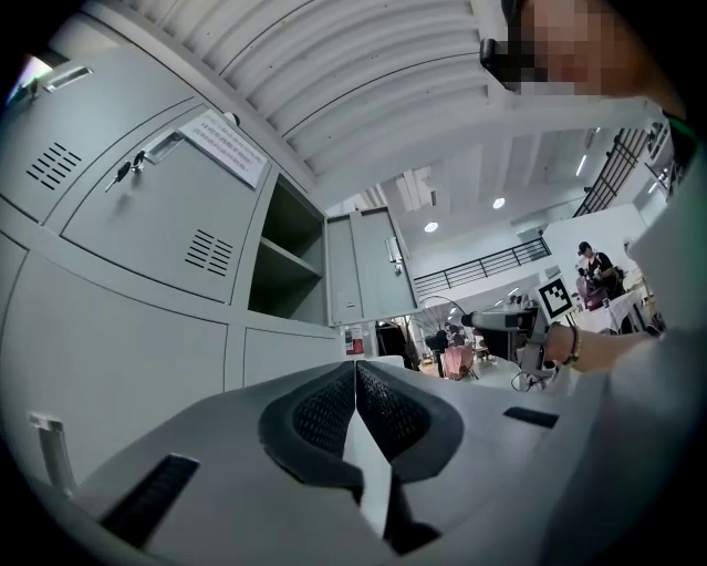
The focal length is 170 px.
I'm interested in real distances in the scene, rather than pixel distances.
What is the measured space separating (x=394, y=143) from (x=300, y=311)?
58.62 inches

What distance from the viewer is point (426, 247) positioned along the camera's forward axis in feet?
20.477

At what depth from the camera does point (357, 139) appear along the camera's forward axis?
1.205 m

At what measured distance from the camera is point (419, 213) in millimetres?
5092

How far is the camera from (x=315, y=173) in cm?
146.5

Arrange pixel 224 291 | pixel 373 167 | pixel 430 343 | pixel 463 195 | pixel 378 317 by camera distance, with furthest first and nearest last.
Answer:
pixel 463 195
pixel 430 343
pixel 373 167
pixel 378 317
pixel 224 291

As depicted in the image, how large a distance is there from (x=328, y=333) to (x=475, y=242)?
6.768 meters

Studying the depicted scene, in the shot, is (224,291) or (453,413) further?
(224,291)

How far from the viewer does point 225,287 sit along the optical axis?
226 millimetres

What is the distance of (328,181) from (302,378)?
5.426 ft

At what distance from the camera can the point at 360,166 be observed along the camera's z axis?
1254 mm

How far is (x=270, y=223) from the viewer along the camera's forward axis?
1.916 feet

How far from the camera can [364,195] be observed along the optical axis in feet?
12.965

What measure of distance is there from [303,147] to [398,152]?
83.1cm

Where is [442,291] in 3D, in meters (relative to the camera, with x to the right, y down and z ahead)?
(3.206, 0.324, 5.655)

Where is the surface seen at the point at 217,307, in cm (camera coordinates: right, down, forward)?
(-20.1, 3.6, 20.6)

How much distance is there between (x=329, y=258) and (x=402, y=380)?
1.696ft

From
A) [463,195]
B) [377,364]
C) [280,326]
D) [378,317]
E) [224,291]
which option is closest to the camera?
[377,364]

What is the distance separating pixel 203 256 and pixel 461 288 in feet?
21.132

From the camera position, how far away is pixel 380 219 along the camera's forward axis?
1.957 ft

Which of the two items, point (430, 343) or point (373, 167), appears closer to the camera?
point (373, 167)

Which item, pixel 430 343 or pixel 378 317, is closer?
pixel 378 317

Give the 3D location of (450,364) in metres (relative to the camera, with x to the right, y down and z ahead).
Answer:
(1.876, 1.583, 2.782)
